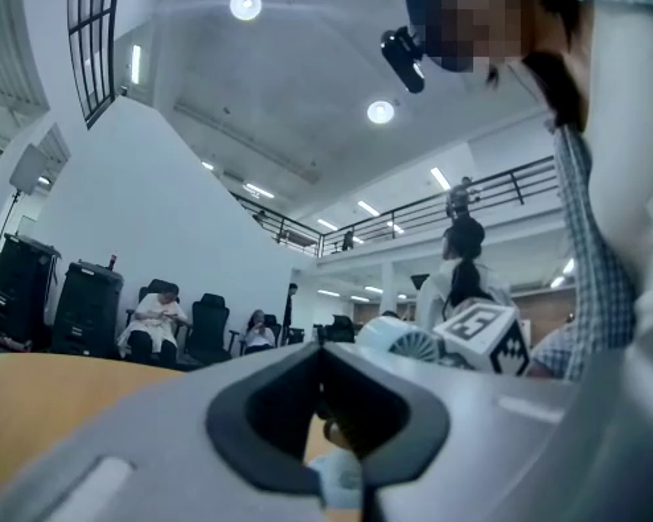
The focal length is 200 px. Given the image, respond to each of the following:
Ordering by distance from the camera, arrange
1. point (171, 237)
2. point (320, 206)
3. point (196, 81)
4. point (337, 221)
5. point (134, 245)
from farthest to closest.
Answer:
point (337, 221) → point (320, 206) → point (196, 81) → point (171, 237) → point (134, 245)

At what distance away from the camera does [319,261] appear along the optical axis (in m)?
5.473

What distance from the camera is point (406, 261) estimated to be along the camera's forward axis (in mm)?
3423

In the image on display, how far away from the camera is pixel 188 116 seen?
12.433 feet

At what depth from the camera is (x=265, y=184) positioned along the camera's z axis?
6304 mm

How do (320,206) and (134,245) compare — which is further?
(320,206)

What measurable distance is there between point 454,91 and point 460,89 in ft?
0.482

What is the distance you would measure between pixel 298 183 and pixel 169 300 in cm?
533.2

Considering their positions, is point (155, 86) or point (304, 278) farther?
point (304, 278)

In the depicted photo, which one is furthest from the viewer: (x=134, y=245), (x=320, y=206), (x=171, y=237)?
(x=320, y=206)

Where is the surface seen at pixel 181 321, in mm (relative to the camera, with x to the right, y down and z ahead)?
(-1572, 703, 1840)

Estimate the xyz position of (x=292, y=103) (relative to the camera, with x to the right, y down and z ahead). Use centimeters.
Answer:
(-72.6, -358.6, 369.2)

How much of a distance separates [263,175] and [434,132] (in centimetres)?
498.8

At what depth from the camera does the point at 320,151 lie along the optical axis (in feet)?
16.264

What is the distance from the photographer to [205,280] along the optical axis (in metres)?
2.376

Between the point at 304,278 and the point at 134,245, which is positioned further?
the point at 304,278

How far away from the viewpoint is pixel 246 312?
272.2cm

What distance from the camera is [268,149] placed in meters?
5.028

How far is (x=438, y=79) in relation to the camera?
264.5 centimetres

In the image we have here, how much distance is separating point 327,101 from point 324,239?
368.0 cm

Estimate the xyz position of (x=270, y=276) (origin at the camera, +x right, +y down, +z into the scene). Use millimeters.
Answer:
(-901, 264, 3121)

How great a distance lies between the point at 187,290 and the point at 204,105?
15.437 ft

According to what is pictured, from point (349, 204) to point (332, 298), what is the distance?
3.134 meters
